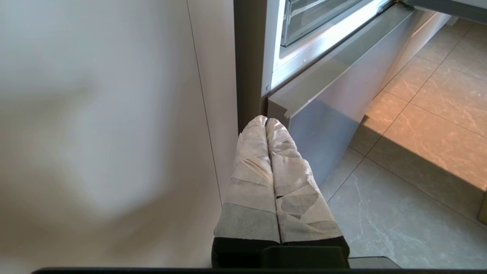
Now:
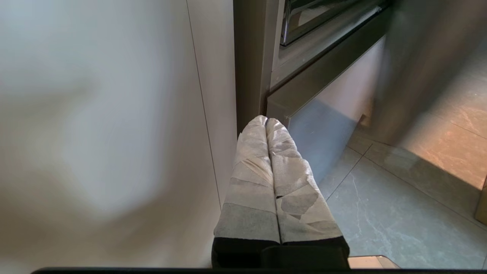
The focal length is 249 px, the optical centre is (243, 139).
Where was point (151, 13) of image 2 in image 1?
[151, 13]
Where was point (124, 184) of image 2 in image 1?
[124, 184]
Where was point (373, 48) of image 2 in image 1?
[375, 48]
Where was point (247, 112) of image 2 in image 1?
[247, 112]
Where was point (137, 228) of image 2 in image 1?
[138, 227]
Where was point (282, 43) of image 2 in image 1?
[283, 44]
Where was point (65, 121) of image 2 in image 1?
[65, 121]
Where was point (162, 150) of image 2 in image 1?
[163, 150]
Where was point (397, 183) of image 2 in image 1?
[400, 184]
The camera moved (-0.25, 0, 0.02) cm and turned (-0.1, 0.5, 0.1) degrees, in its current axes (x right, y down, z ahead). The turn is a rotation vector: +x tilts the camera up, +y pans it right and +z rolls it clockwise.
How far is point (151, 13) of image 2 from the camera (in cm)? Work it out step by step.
Match in image 1: (151, 13)
Lens distortion: small
Corrected for the turn = (151, 13) rotated by (0.1, -0.5, -0.1) degrees = (148, 12)
Parallax in x = 148 - 151 = -3 px, too small to triangulate
Estimated depth ≈ 20.8 cm
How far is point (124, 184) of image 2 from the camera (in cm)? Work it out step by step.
Match in image 1: (124, 184)
Lens distortion: small
Corrected for the turn = (124, 184) rotated by (0.1, -0.5, -0.1) degrees = (121, 184)
Parallax in x = 121 - 124 = -3 px, too small to triangulate
Estimated depth ≈ 29.3 cm
